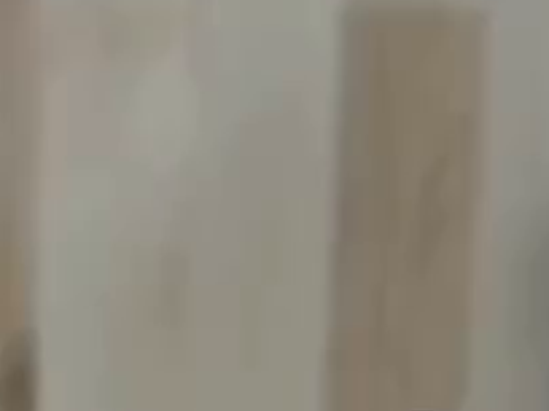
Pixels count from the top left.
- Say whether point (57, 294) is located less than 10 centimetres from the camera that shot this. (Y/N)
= N
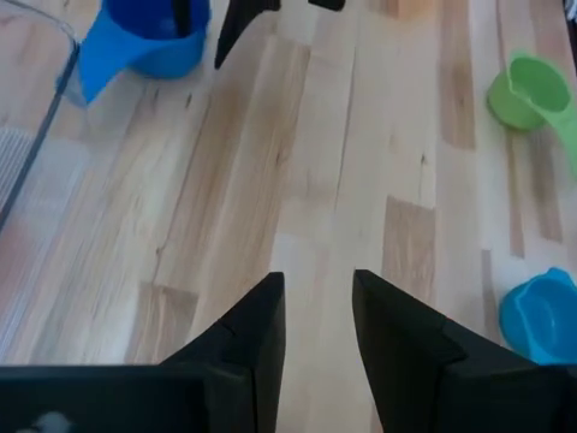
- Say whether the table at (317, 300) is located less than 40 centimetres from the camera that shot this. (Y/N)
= Y
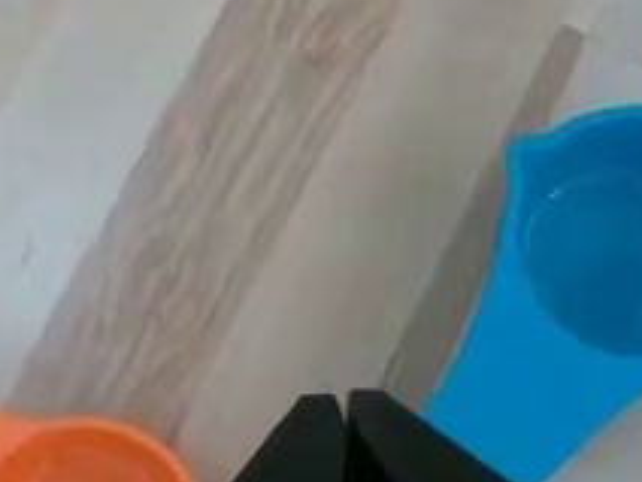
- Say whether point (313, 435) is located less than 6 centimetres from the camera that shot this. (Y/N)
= N
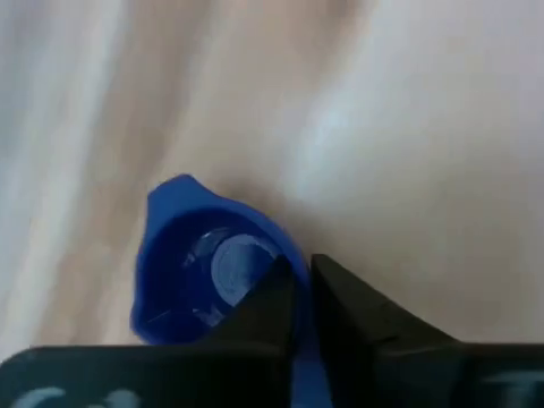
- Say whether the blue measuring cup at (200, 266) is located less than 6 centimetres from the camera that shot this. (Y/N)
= N
